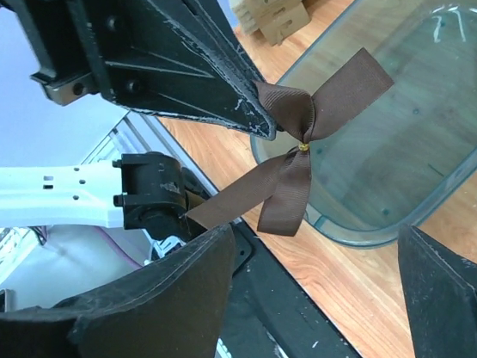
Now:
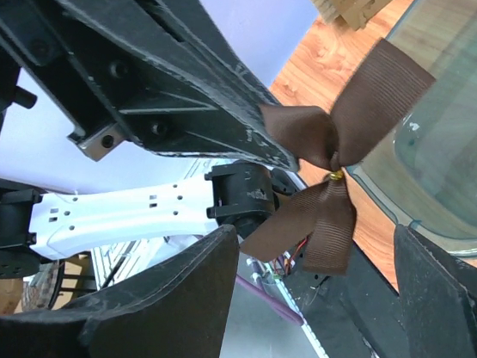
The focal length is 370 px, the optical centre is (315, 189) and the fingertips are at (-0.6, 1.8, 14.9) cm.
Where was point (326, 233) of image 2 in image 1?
[285, 200]
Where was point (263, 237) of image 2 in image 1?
[219, 203]
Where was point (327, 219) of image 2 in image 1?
[287, 187]
